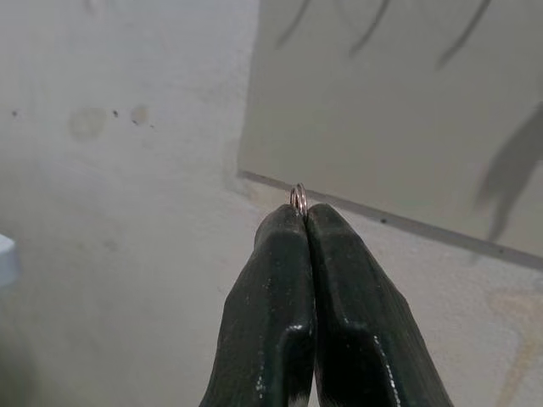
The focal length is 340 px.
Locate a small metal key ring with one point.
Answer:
(298,198)

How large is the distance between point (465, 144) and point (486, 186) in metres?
0.032

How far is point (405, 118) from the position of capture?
24.8cm

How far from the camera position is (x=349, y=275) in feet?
0.214

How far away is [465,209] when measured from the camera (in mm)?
242

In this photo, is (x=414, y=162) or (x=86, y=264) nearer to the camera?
(x=414, y=162)

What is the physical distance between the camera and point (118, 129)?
0.401 m

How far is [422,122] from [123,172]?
334 millimetres

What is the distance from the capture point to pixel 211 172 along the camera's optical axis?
0.348 meters

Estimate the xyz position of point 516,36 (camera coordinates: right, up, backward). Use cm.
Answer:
(14.9, 10.0, -21.0)

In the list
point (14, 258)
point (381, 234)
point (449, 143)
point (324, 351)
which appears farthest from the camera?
point (14, 258)

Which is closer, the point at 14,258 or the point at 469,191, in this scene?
the point at 469,191

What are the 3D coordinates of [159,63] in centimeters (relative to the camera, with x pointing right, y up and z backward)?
(-11.6, 14.0, -35.2)

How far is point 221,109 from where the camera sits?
0.326m

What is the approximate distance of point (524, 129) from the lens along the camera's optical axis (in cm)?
21.6

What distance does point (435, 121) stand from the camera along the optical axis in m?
0.239

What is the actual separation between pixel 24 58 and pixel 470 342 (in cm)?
60.0

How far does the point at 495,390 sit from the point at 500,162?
17.4 centimetres
